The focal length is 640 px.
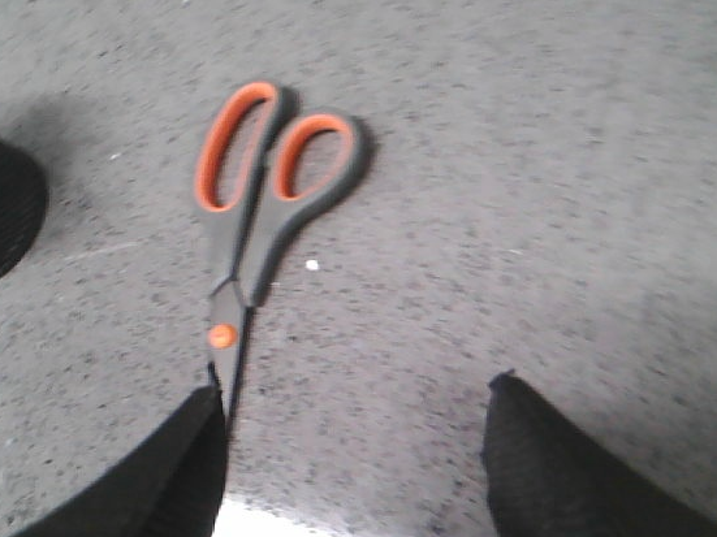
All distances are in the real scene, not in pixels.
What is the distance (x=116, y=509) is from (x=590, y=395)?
18.6 cm

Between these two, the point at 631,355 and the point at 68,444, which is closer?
the point at 631,355

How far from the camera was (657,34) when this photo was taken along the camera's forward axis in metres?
0.264

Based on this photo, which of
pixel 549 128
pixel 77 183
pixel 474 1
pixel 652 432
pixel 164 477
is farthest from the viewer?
pixel 77 183

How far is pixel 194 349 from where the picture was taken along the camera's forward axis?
27.4 cm

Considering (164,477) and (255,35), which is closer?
(164,477)

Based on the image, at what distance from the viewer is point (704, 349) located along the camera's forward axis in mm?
220

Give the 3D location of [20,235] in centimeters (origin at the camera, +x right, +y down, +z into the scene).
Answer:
(-16.4, -1.6, 31.3)

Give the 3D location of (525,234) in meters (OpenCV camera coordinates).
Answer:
(0.066, -0.013, 0.251)

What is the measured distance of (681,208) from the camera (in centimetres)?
23.8

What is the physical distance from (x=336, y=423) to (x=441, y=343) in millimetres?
51

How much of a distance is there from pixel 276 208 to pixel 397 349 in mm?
79

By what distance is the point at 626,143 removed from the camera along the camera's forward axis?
9.91 inches

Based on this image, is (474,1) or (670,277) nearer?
(670,277)

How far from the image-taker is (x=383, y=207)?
27.2cm

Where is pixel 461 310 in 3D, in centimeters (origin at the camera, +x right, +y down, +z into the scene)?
(4.0, 1.6, 24.8)

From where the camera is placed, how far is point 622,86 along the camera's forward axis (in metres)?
0.260

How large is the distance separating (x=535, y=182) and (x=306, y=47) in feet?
0.440

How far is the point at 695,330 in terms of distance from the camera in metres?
0.223

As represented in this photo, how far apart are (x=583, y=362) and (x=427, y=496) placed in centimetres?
7.3

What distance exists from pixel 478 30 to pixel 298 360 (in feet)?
0.552

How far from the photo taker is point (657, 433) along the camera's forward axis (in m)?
0.216

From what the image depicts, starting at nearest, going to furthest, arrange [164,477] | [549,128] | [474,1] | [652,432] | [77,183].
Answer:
[164,477], [652,432], [549,128], [474,1], [77,183]
